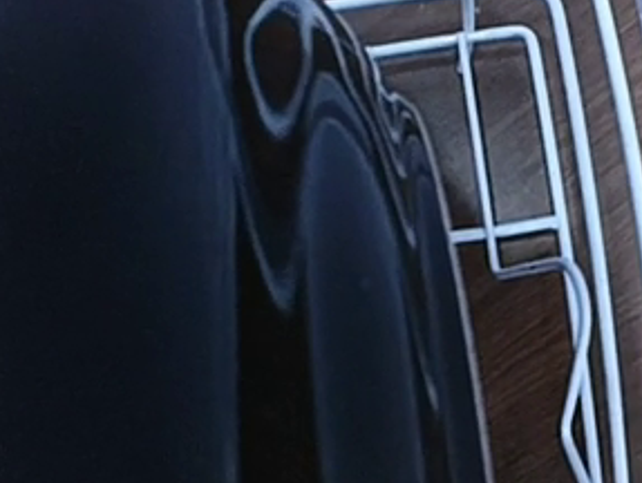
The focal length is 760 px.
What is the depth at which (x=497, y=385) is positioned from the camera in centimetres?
23.7

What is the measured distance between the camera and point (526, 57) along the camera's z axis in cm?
24.5

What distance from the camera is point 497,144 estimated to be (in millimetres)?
245

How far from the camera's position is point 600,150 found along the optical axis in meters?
0.24

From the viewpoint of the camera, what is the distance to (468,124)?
248 mm

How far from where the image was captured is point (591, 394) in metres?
0.23

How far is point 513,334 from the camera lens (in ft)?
0.78
